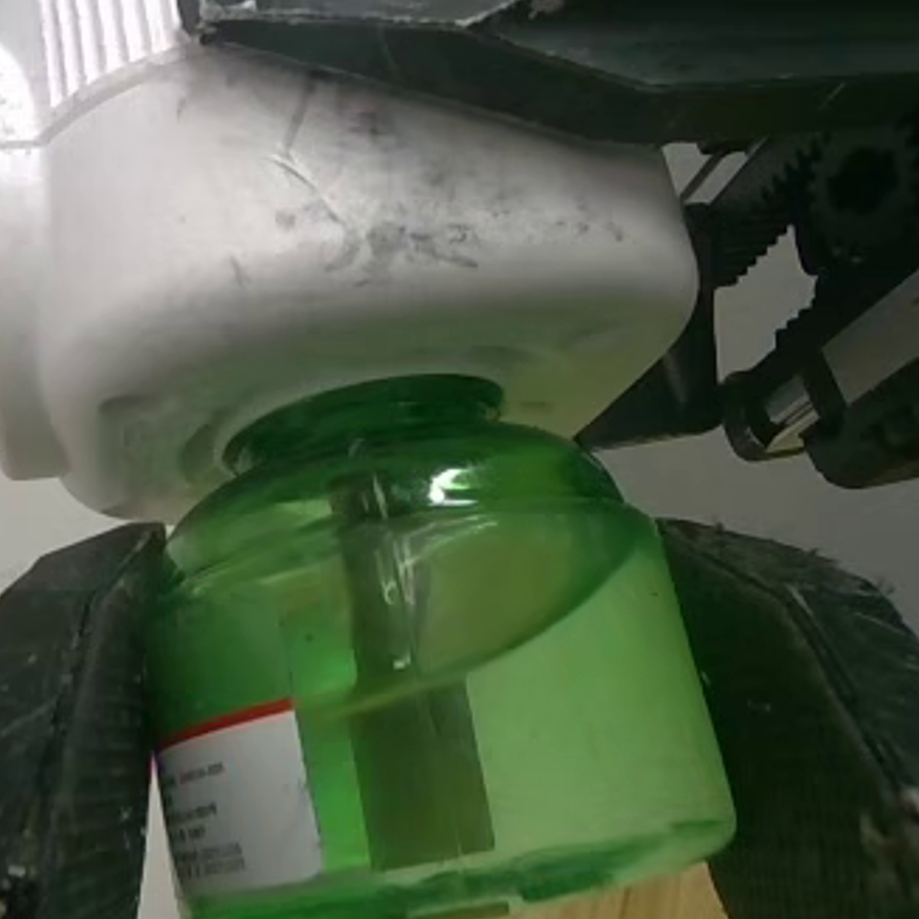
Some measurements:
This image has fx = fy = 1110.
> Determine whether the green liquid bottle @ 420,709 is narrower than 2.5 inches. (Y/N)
Y
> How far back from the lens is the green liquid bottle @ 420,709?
Around 0.072 metres.
